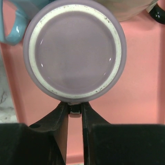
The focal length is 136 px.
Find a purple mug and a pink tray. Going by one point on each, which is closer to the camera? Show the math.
Purple mug: pixel (75, 51), depth: about 10.3 cm
Pink tray: pixel (142, 86), depth: about 20.0 cm
Comparison: 10.3 < 20.0
Answer: purple mug
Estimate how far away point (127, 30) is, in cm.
18.0
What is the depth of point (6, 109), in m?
0.20
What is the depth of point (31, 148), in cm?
4.5
